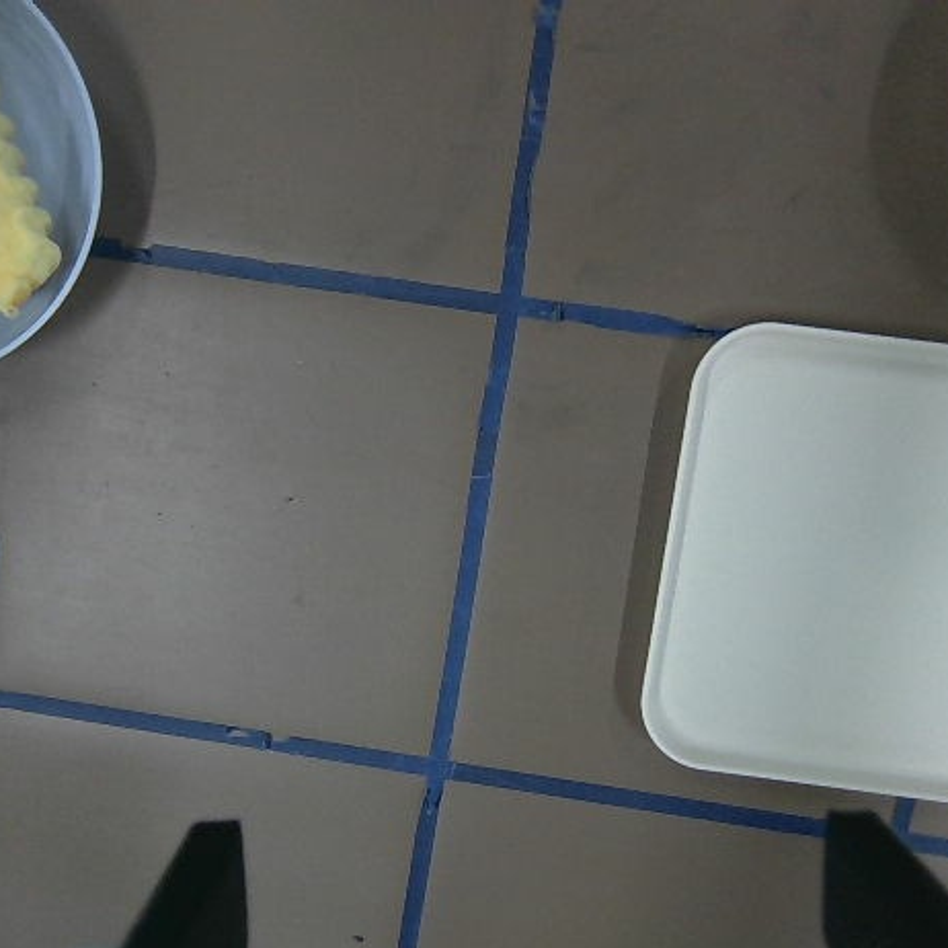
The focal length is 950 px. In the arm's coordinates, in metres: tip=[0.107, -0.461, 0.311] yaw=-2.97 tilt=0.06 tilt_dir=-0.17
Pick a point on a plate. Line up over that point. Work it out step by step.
Plate: at (885, 614)
Going straight down, the gripper lands at: (517, 550)
Gap right in the picture ≈ 0.177 m
Gap up in the picture ≈ -0.034 m
Picture right, in the arm's axes = (cos(yaw), sin(yaw)) = (cos(-2.97), sin(-2.97)) = (-0.985, -0.171)
Picture up, in the arm's axes = (-sin(yaw), cos(yaw)) = (0.171, -0.985)
Move = gap right · picture right + gap up · picture up = 0.177 · (-0.985, -0.171) + (-0.034) · (0.171, -0.985) = (-0.180, 0.003) m
New position = tip + move = (0.107, -0.461) + (-0.180, 0.003) = (-0.073, -0.458) m
Distance to move = √((-0.180)² + 0.003²) = 0.180 m
Lined up to begin with (within 0.02 m)? 0.180 ≥ 0.02, so no
